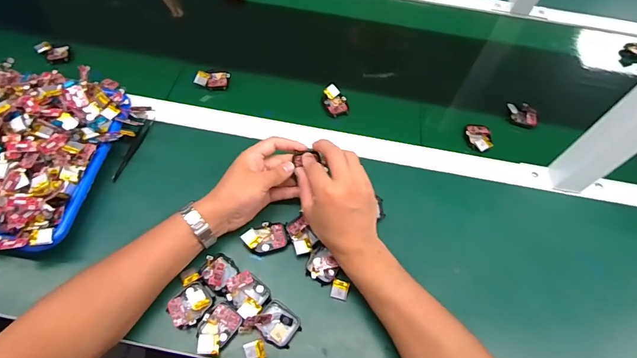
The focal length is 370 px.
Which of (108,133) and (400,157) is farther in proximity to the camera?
(400,157)

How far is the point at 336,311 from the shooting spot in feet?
1.436

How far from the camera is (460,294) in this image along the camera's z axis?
0.540 metres

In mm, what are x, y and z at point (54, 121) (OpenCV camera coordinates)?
(-333, -73, 452)

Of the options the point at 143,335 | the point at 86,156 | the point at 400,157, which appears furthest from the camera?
the point at 400,157

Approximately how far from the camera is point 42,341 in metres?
0.324

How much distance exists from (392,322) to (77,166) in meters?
0.416

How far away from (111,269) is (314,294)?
222mm

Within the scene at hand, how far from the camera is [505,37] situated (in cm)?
81.5

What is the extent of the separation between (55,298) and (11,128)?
0.224 m

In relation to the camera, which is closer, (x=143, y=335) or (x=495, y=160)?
(x=143, y=335)

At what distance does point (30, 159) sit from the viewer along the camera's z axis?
1.404 feet

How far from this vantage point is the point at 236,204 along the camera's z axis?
42.6cm

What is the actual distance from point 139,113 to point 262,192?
24.7 cm

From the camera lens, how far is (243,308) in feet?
1.345

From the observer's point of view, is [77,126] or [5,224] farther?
[77,126]

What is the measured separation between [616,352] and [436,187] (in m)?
0.284

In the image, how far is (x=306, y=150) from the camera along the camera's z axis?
1.539ft

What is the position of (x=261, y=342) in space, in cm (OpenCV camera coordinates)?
(-6.2, 17.6, 40.2)

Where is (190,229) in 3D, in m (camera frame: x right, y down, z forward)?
(-0.143, 0.056, 0.408)

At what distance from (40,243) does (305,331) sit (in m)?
0.309

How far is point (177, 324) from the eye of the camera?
0.397m

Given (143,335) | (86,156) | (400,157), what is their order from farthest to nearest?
(400,157) → (86,156) → (143,335)
